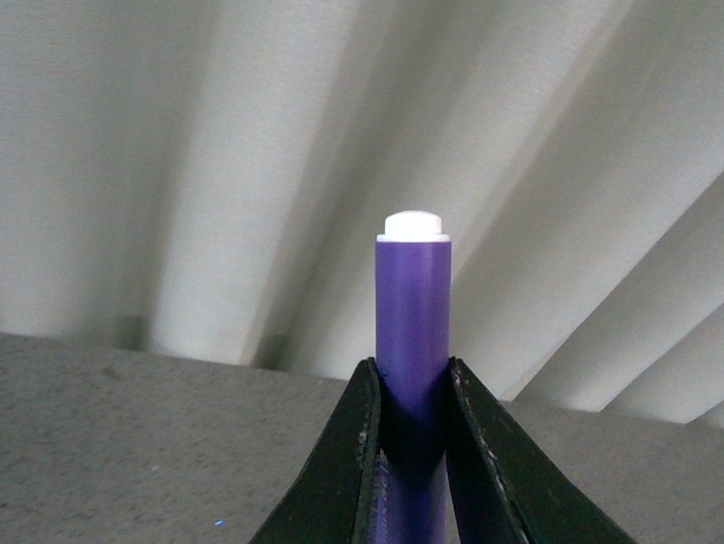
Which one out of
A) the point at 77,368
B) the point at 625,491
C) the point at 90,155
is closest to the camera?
the point at 90,155

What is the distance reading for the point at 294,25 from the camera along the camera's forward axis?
10.04 inches

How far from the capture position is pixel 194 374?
1.288 feet

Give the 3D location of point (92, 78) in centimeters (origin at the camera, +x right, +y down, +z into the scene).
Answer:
(-15.3, -11.0, 26.7)

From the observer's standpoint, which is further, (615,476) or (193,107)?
(615,476)

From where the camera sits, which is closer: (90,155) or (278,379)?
(90,155)

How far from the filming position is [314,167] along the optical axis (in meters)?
0.312

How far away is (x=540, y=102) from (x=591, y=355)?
32.9 cm

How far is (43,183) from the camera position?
0.294 metres

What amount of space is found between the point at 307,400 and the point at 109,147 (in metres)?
0.255

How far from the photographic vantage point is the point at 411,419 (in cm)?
8.9

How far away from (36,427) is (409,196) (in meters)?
0.304

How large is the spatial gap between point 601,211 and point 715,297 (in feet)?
0.603

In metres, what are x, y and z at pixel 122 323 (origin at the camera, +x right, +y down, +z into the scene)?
(-0.207, 0.044, 0.405)

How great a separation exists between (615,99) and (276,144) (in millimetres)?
246

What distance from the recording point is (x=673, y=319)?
1.572 feet

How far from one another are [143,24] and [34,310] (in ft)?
0.754

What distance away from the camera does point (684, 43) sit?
315 mm

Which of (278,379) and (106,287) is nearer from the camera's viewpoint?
(106,287)

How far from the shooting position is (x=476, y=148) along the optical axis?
32.8 centimetres

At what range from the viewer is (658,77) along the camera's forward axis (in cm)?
32.9

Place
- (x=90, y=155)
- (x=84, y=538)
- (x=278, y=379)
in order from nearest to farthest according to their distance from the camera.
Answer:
(x=84, y=538) → (x=90, y=155) → (x=278, y=379)

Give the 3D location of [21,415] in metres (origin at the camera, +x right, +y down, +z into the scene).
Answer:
(-0.227, 0.096, 0.311)
